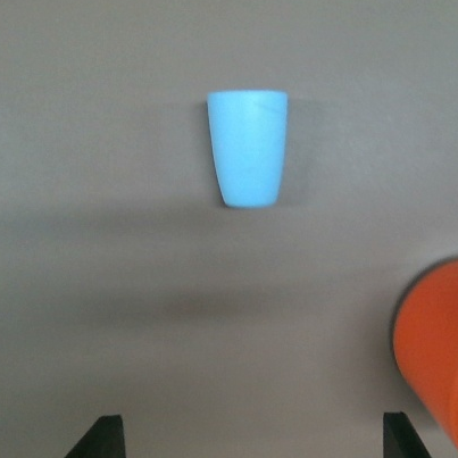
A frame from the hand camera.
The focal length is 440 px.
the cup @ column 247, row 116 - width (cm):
7
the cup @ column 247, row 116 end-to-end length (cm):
11
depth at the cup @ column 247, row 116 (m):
0.39
